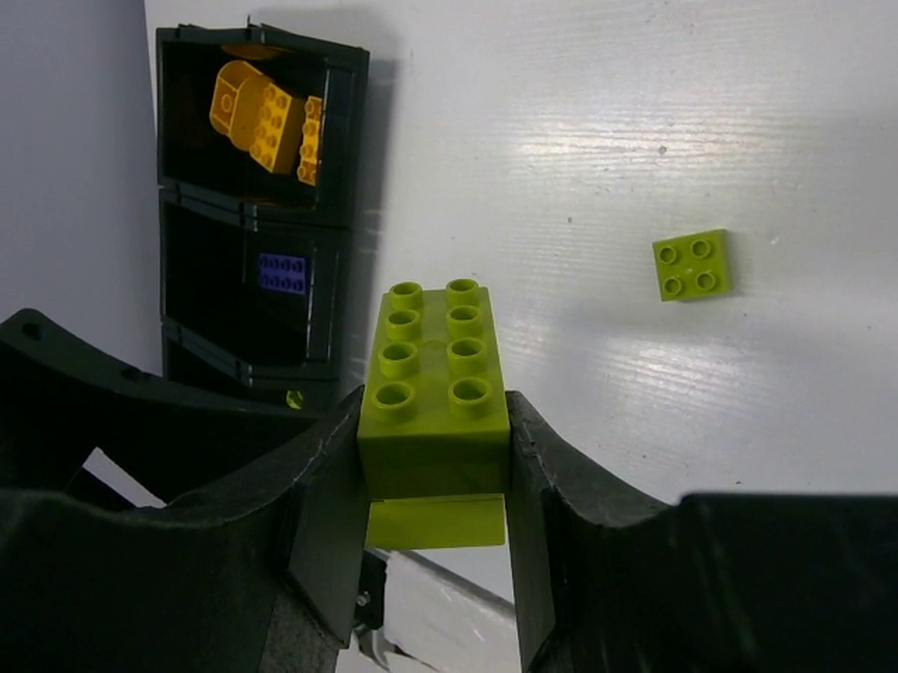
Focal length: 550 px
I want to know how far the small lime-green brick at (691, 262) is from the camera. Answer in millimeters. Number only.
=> 273
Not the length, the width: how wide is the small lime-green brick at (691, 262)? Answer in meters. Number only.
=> 0.03
